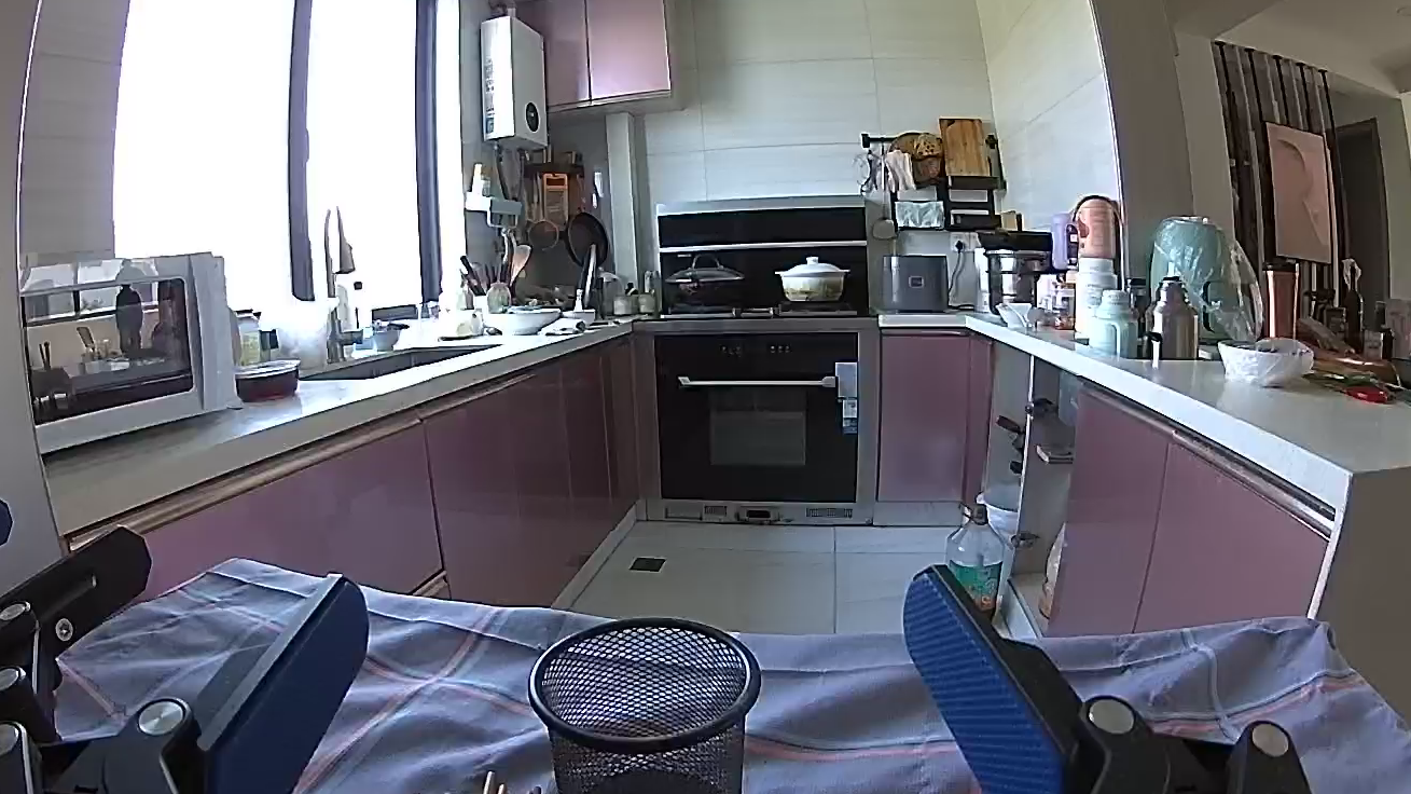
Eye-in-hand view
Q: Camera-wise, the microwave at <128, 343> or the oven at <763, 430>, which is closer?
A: The microwave.
